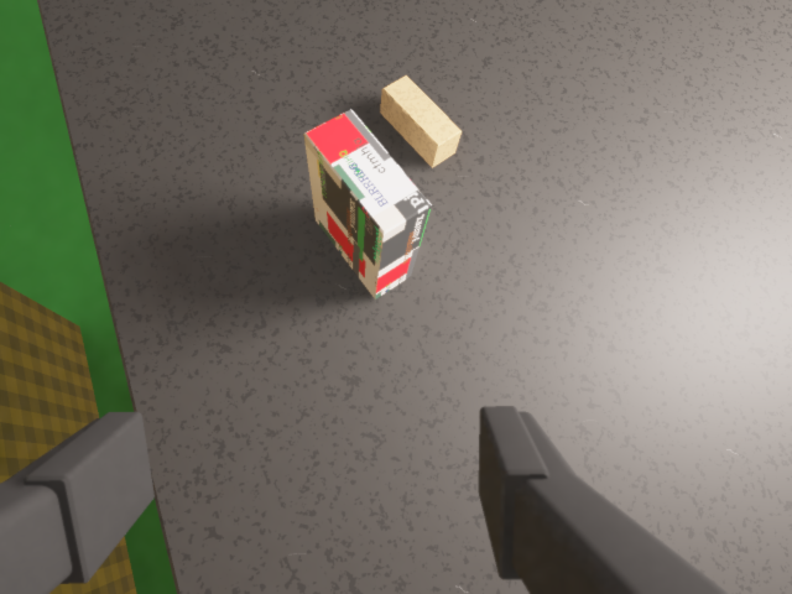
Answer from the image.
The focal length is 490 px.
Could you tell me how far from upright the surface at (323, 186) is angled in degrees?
0°

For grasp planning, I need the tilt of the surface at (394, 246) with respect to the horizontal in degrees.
90°

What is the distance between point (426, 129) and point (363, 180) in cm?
10.0 centimetres

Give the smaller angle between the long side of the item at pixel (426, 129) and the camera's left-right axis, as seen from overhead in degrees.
51°

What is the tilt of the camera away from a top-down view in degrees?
21°

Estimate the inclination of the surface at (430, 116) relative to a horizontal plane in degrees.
0°

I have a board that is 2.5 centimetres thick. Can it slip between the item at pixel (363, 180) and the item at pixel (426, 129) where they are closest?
yes

